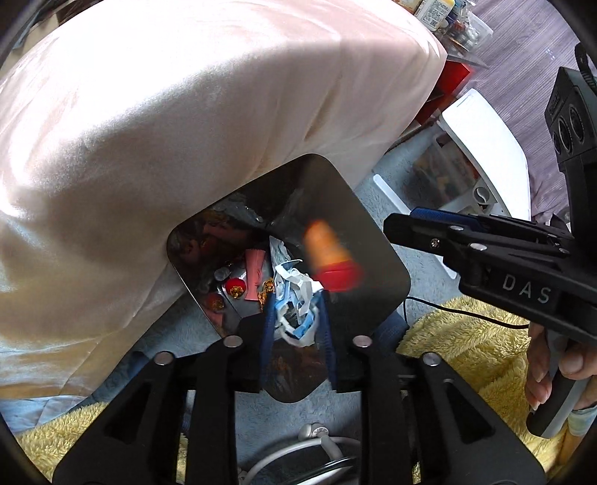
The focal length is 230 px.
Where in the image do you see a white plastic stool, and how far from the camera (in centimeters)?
(481, 149), 33.7 centimeters

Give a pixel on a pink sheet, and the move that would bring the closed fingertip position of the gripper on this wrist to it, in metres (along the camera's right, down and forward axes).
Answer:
(168,112), offset (-0.047, -0.081, -0.067)

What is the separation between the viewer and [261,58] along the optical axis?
2.86 inches

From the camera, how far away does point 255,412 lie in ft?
1.120

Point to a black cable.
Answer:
(466, 313)

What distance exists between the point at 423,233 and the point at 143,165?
133 millimetres

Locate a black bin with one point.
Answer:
(373,238)

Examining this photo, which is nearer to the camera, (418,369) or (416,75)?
(418,369)

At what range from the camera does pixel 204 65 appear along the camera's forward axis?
0.201 feet

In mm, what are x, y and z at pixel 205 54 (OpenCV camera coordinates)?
(-36, -71, 61)

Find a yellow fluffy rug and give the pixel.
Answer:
(466,335)

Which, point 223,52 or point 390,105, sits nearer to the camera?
point 223,52

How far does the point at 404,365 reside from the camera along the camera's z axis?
6.6cm

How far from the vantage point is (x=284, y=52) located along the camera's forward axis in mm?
77

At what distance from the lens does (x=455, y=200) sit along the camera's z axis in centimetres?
42.2

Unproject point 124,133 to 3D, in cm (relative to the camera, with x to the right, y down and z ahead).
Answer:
(-6.0, -3.7, 5.5)

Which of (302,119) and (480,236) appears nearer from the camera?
(480,236)

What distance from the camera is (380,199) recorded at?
54.7 cm

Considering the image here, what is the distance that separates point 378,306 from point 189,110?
0.226 metres

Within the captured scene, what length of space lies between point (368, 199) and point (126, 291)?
1.709ft

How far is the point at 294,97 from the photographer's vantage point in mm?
110

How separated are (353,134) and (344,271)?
0.468 feet

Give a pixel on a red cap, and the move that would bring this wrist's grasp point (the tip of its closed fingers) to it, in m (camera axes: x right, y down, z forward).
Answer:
(338, 276), offset (0.039, 0.001, 0.091)
